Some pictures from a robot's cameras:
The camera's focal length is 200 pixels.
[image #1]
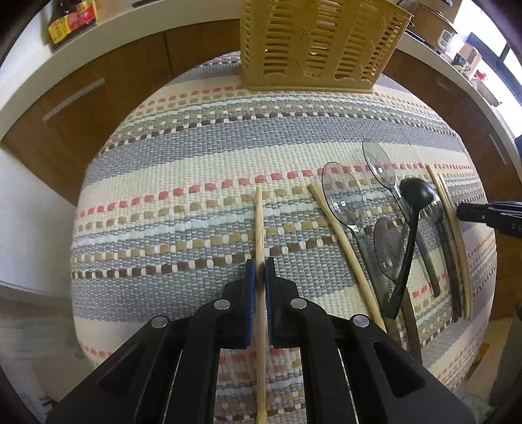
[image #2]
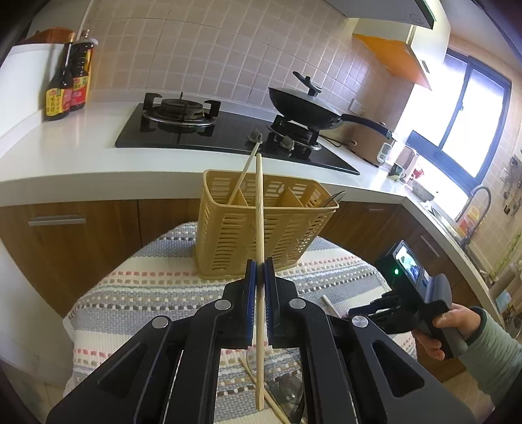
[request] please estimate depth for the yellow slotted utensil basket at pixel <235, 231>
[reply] approx. 228 millimeters
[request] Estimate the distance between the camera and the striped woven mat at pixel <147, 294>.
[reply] approx. 229 millimeters
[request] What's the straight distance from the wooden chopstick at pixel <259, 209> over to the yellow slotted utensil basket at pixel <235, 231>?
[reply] approx. 95 millimeters
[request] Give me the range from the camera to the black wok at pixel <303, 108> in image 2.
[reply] approx. 546 millimeters
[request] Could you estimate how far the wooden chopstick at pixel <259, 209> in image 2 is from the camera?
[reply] approx. 140 millimeters
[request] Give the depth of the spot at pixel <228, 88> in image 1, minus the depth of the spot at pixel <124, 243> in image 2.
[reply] -138 millimeters
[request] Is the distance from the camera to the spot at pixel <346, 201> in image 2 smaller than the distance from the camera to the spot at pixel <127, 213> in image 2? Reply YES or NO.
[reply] NO
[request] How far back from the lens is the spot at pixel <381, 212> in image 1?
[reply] approx. 150 millimeters
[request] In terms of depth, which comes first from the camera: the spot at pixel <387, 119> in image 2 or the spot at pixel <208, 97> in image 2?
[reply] the spot at pixel <208, 97> in image 2
